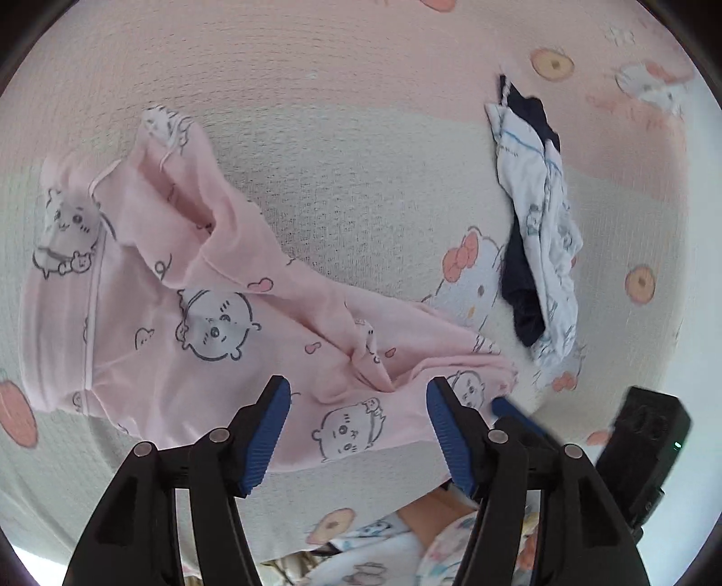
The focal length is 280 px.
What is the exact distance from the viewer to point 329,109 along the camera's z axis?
14.3cm

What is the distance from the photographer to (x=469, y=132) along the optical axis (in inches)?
7.75

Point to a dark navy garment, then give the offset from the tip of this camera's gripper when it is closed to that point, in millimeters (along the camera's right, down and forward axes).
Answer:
[524, 298], offset (178, -40, 131)

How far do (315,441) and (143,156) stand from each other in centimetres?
17.9

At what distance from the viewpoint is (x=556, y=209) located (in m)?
0.235

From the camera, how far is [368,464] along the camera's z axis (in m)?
0.219

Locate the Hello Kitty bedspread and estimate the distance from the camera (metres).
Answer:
(361,158), 0.160 metres

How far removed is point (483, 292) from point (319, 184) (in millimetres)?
174

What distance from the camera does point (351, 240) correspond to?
16.9 cm

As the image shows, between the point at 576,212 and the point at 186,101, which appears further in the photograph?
the point at 576,212

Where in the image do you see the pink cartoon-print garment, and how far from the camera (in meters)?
(203,307), 0.121 meters

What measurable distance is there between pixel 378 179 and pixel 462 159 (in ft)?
0.295

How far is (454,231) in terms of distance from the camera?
0.680 ft

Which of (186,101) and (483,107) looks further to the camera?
(483,107)

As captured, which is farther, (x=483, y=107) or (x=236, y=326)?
(x=483, y=107)

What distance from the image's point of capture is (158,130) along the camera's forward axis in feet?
0.297

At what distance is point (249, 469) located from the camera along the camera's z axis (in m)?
0.065

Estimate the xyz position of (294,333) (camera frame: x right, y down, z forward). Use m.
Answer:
(-0.034, 0.016, 0.145)

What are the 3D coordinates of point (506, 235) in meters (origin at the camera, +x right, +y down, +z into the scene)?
(0.146, -0.067, 0.242)

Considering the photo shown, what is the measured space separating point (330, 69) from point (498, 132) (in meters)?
0.168

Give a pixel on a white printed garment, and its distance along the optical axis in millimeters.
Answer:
(546, 226), 234 millimeters
